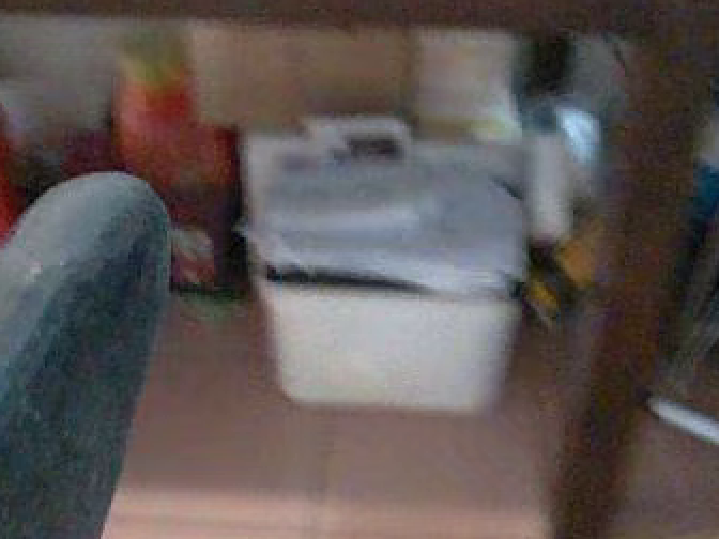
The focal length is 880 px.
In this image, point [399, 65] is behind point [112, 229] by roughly 103.6 centimeters.
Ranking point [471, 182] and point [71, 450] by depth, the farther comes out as point [471, 182].
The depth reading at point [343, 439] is 111.0 centimeters.
